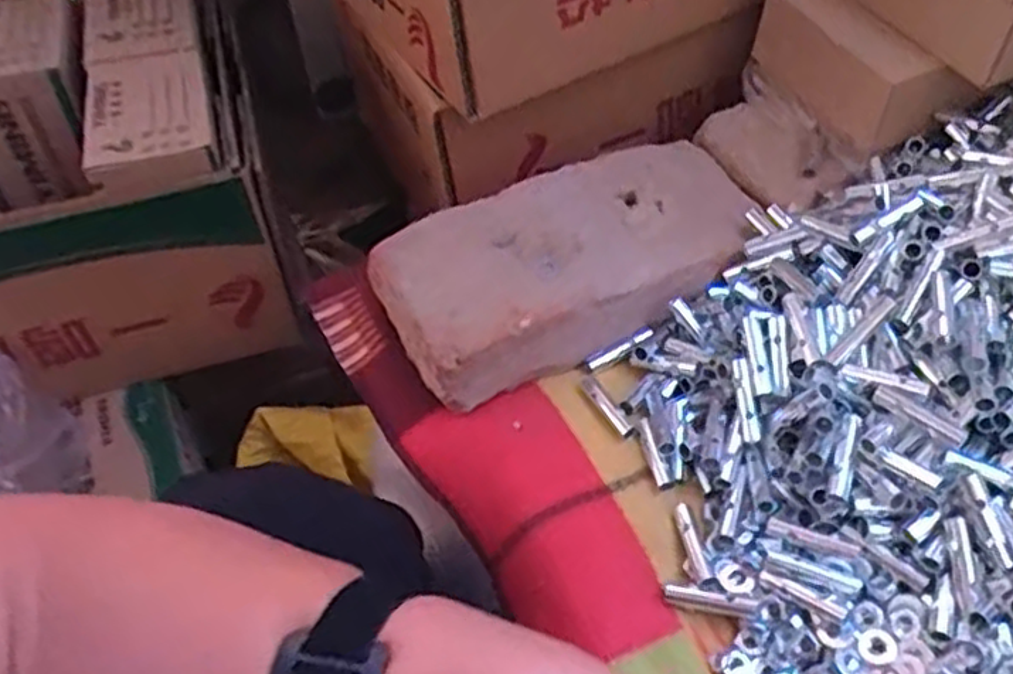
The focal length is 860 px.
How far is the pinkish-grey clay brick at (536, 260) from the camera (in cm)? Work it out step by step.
Edges: (396, 334), (747, 195)
True size ≈ 22.9 cm
Size in pixels = sqrt((747 - 396)^2 + (334 - 195)^2) = 378 px
Distance = focal length * true size / size in pixels = 860 * 22.9 / 378 = 52.1 cm
